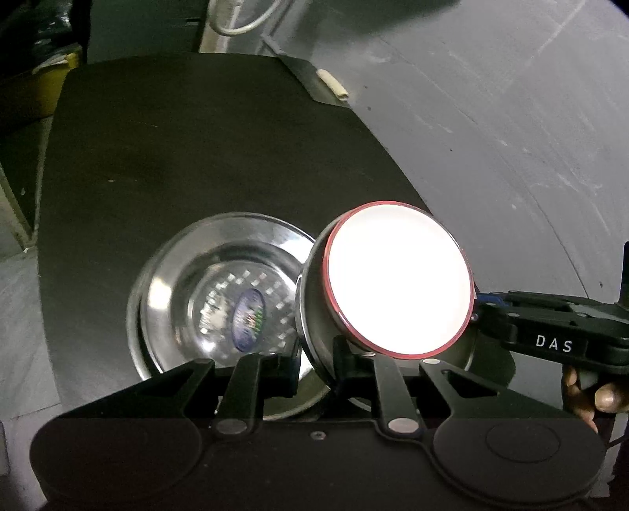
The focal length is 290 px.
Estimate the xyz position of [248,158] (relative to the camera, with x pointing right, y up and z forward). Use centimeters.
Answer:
(-8.2, 13.1, 32.3)

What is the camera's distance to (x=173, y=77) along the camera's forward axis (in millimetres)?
344

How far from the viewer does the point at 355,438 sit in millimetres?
55

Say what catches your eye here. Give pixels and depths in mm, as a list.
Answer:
- black table (197, 157): 292 mm
- white bowl (399, 277): 149 mm
- cream roll (334, 85): 481 mm
- steel plate (311, 315): 150 mm

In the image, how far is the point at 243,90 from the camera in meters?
0.39

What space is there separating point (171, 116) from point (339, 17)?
39.8 centimetres

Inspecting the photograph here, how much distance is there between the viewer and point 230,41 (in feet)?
1.95

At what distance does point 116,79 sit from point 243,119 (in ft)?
0.76

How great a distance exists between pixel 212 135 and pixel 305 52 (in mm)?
396

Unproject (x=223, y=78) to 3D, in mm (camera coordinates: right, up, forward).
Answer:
(-155, 315, 389)

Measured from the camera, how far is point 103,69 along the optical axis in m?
0.29

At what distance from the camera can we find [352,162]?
0.40 metres

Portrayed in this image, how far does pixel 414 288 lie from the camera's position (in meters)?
0.15

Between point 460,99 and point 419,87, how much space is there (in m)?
0.07

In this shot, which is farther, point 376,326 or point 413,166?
point 413,166

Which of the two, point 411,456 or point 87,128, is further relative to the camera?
point 87,128

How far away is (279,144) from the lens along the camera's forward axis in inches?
14.05
